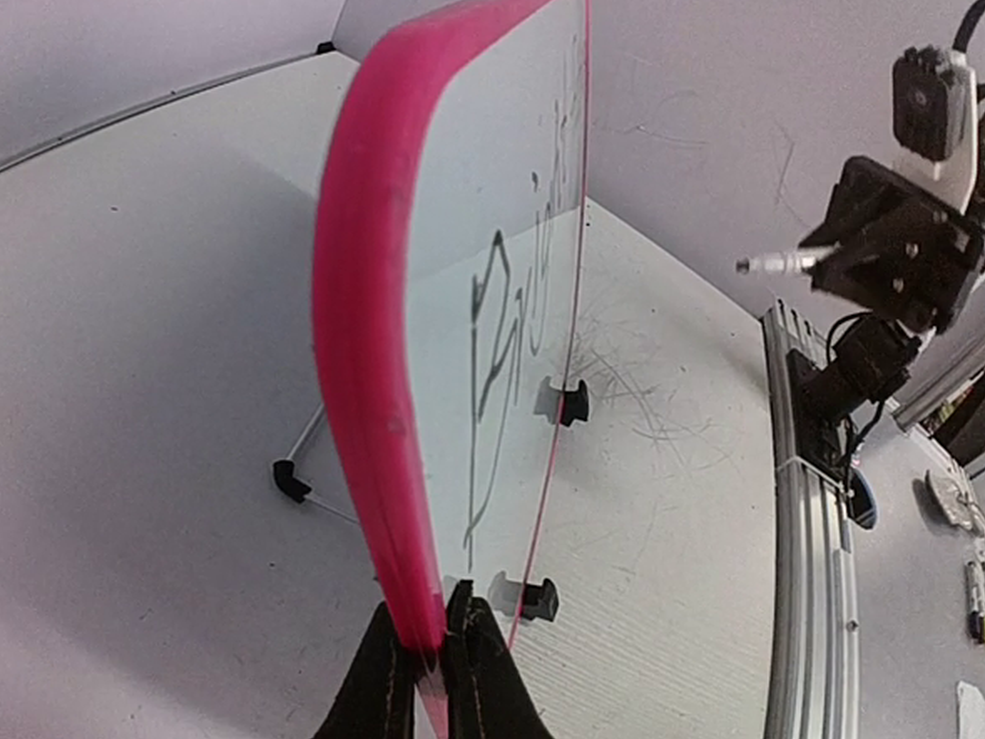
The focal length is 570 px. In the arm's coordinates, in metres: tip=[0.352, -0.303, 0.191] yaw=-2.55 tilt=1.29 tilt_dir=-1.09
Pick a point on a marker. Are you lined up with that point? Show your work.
Marker: pixel (795, 263)
Going straight down, the gripper lands at: (288, 724)
Error right in the picture ≈ 0.167 m
Error up in the picture ≈ 0.157 m
Picture right, in the arm's axes = (cos(yaw), sin(yaw)) = (cos(-2.55), sin(-2.55)) = (-0.830, -0.558)
Picture up, in the arm's axes = (-sin(yaw), cos(yaw)) = (0.558, -0.830)
Move = error right * picture right + error up * picture up = 0.167 * (-0.830, -0.558) + 0.157 * (0.558, -0.830) = (-0.051, -0.223) m
New position = tip + move = (0.352, -0.303) + (-0.051, -0.223) = (0.301, -0.526) m
Distance to move = sqrt((-0.051)^2 + (-0.223)^2) = 0.229 m
Lined up (within 0.02 m)? 0.229 >= 0.02, so no
